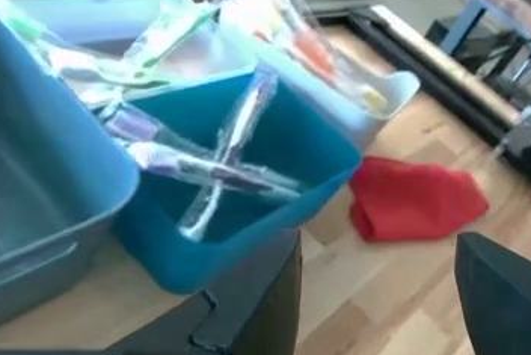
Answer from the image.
In 3D, how far are the fingertips from the teal bin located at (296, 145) in centimeters? A rough figure will do. Number only. 34
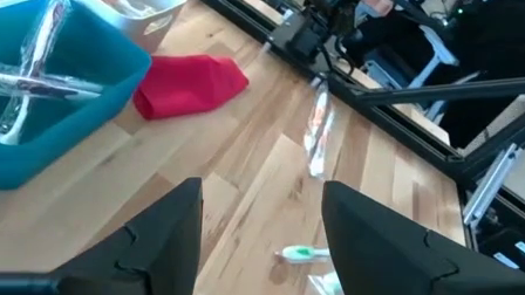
In 3D, how far are the fingertips from the teal bin located at (97, 55) in centimeters? A rough figure will do. Number only. 35
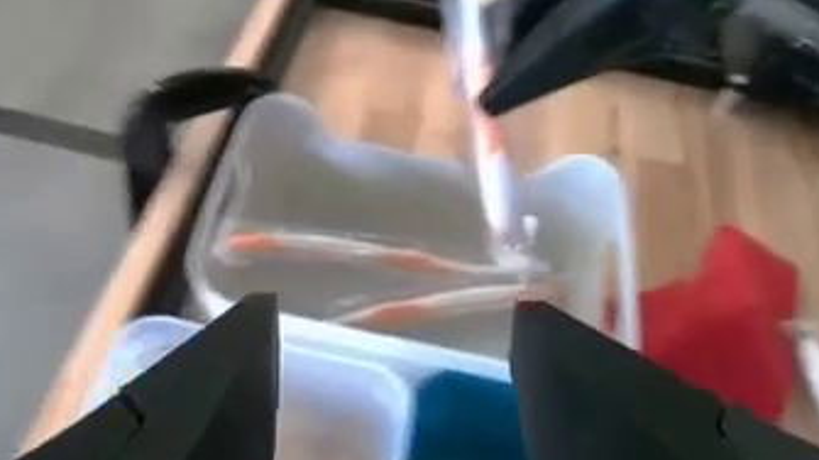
In 3D, how far are the fingertips from the handle located at (201, 91) in centimeters? A rough figure will do. Number only. 39
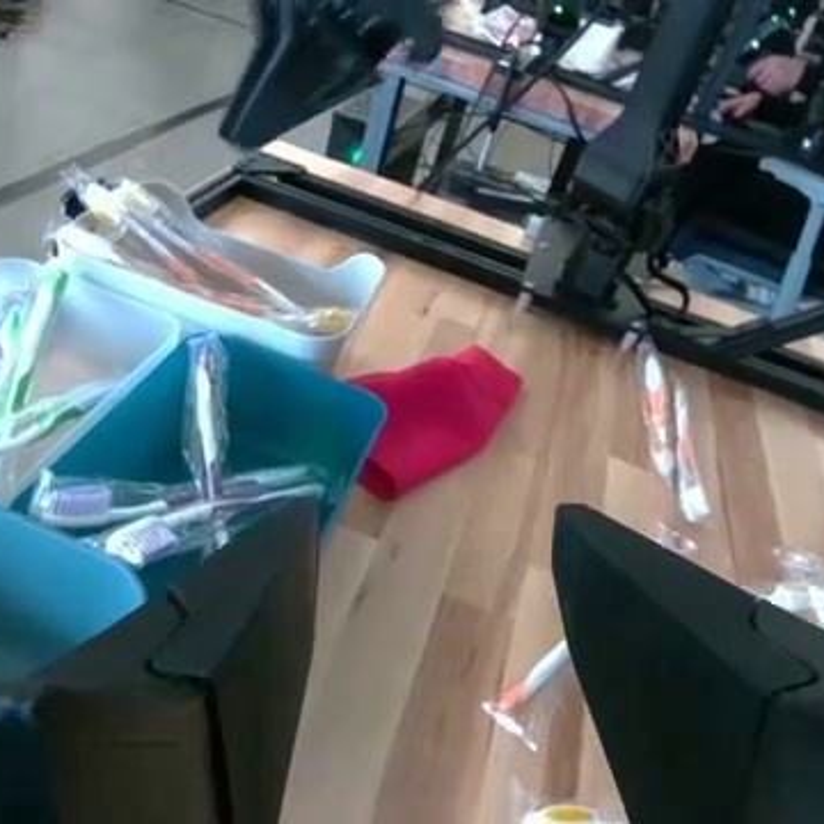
In 3D, how far are the fingertips from the red cloth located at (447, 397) in centimeters? A rough figure will do. Number only. 41
